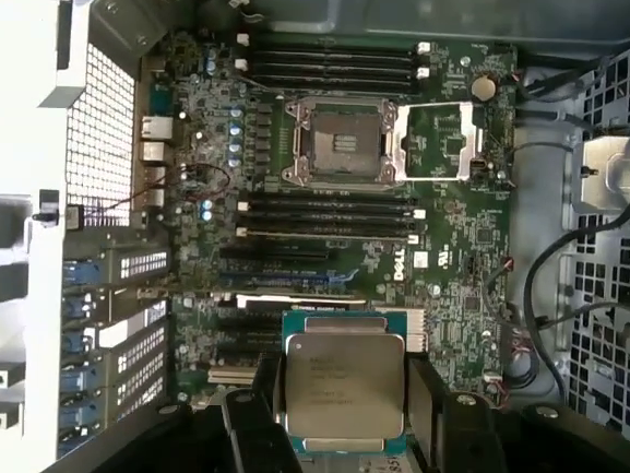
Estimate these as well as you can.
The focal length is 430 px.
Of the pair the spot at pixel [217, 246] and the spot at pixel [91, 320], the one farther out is the spot at pixel [217, 246].
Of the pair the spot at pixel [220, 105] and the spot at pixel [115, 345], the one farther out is the spot at pixel [220, 105].
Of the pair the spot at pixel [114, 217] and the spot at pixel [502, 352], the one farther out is the spot at pixel [502, 352].
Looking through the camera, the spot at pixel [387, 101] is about 36.3 centimeters away.
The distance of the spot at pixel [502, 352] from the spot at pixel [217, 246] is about 26.0 centimeters.
